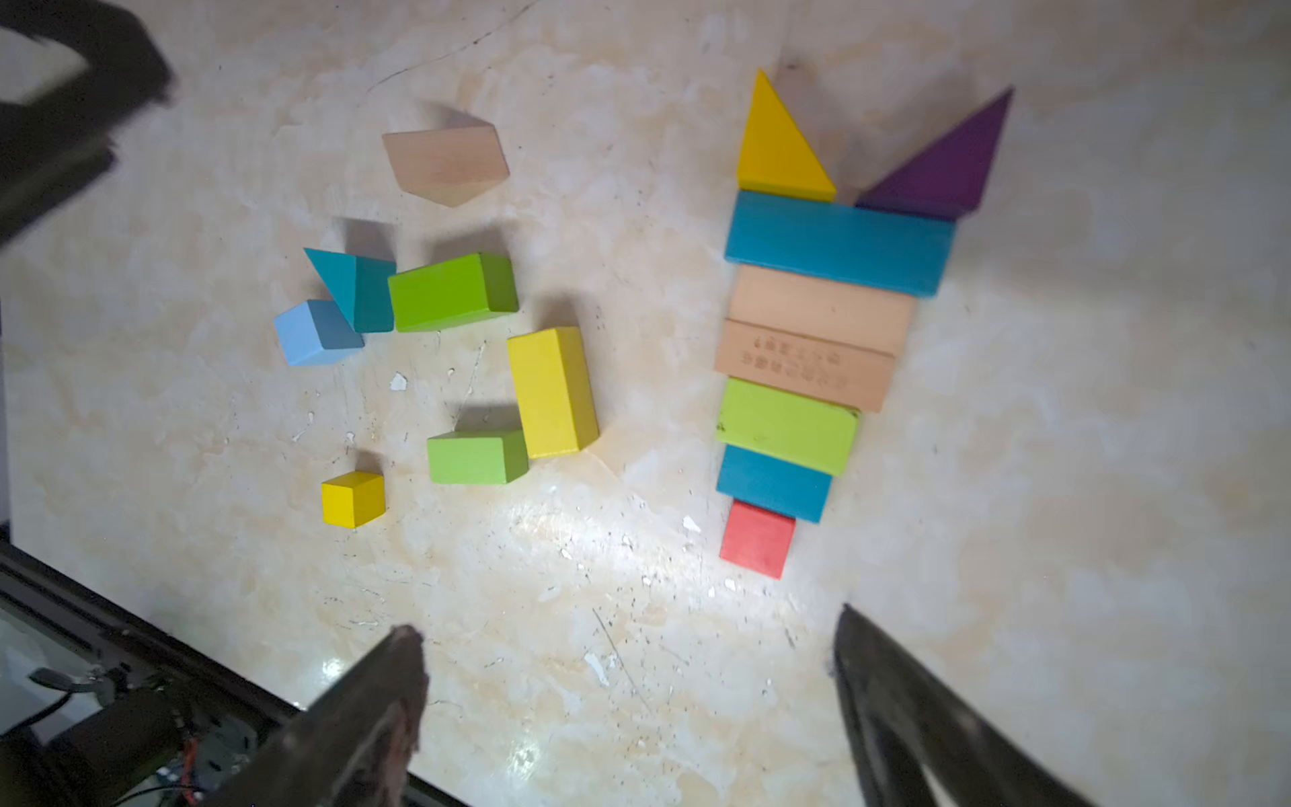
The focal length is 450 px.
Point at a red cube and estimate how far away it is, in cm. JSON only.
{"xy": [760, 530], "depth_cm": 21.9}
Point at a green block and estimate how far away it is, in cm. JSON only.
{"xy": [800, 430], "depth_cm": 20.9}
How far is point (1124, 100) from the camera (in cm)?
17.6
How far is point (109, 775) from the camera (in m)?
0.323
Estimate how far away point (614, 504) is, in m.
0.257
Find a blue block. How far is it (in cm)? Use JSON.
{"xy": [854, 245], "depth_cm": 19.4}
